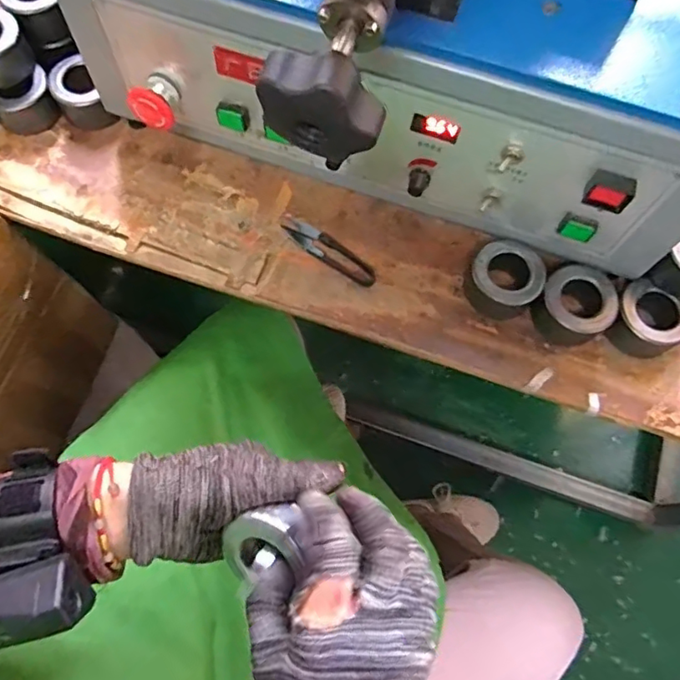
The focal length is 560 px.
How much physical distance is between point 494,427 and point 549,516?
0.192 m

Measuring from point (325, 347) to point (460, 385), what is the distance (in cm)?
28.8

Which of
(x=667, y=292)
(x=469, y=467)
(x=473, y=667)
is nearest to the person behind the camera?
(x=667, y=292)

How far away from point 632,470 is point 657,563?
164 mm

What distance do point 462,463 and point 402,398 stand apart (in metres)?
0.167

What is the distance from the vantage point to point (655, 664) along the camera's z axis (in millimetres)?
972

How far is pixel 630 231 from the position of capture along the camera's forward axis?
425mm

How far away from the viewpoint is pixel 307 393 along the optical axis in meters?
0.631

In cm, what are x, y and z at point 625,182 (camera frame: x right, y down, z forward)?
(19.3, -10.7, 38.1)

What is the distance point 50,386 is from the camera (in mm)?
668

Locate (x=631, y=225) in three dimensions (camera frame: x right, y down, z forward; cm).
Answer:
(21.8, -8.6, 41.9)

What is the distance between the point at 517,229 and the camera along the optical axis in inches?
18.37

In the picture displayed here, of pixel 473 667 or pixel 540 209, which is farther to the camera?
pixel 473 667

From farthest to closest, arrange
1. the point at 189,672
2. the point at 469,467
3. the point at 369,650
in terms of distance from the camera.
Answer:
1. the point at 469,467
2. the point at 189,672
3. the point at 369,650

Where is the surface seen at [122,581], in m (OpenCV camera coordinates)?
(-0.171, 0.189, 0.434)

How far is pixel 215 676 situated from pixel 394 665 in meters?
0.235

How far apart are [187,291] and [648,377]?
30.96 inches

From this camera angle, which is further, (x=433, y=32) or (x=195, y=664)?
(x=195, y=664)

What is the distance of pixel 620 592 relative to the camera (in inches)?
39.96

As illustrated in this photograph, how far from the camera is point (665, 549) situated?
1009 mm

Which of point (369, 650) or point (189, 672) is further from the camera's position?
point (189, 672)

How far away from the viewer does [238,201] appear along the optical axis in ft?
1.715

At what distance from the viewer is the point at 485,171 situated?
0.420 metres
